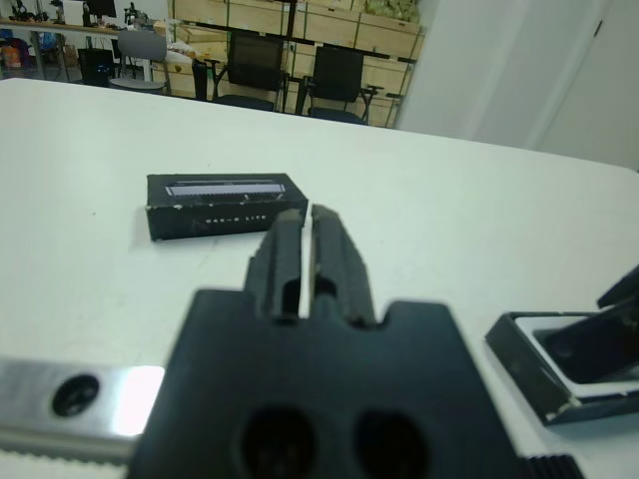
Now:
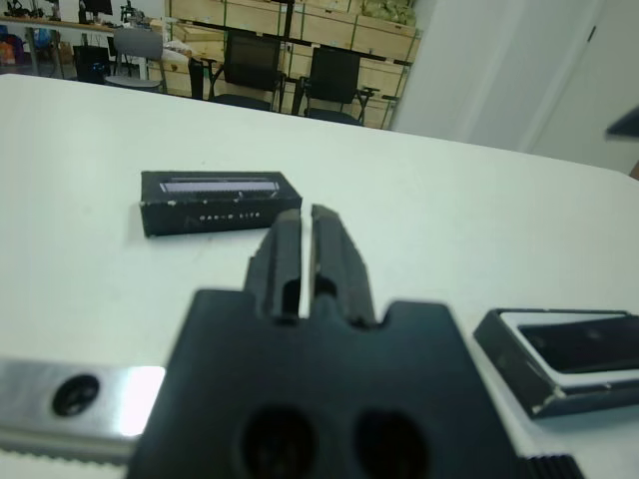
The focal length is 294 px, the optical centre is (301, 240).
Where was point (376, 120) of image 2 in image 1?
[381, 118]
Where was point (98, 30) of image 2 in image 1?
[102, 33]
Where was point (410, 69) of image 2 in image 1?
[414, 66]
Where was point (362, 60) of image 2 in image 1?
[366, 58]
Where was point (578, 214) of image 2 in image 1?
[588, 212]
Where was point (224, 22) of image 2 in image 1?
[226, 22]
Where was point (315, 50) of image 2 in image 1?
[318, 49]
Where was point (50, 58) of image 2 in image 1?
[55, 61]
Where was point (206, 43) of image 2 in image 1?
[209, 44]
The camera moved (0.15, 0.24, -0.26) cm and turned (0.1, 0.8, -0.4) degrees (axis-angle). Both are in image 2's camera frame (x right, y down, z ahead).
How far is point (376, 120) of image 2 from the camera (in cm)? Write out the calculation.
Match in image 1: (381, 118)
Lens distortion: small
Without the rotation = (381, 118) rotated by (-0.1, -0.8, 0.4) degrees = (377, 120)
Disparity in x = 377 - 376 = 1 px, too small to triangulate
Depth by eye ~ 247.0 cm
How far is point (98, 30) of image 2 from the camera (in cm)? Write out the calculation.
Match in image 1: (102, 33)
Lens distortion: small
Without the rotation = (102, 33) rotated by (-0.1, -0.8, 0.4) degrees = (98, 30)
Disparity in x = 98 - 98 = 0 px, too small to triangulate
Depth by eye ~ 236.3 cm
